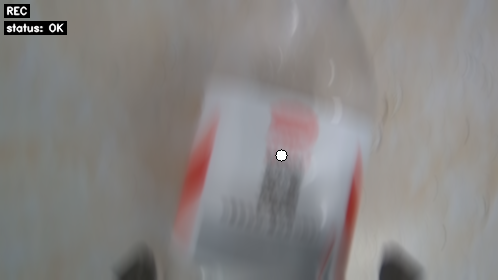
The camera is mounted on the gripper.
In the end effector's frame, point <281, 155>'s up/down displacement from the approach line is 1.4 inches up.
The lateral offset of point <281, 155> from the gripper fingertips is 0.3 inches right.
